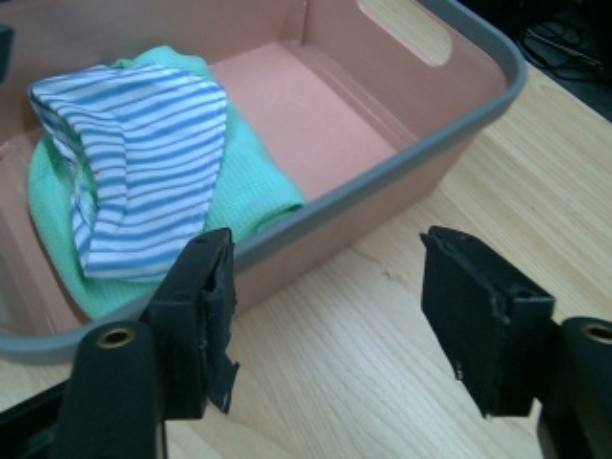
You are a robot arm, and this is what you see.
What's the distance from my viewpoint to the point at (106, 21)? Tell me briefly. 24.2 centimetres from the camera.
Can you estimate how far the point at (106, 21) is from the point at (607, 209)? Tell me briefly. My estimate is 34.8 centimetres.
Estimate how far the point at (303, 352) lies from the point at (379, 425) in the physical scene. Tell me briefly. It comes to 5.0 centimetres.
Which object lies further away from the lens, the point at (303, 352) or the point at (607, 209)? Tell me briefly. The point at (607, 209) is the farther one.
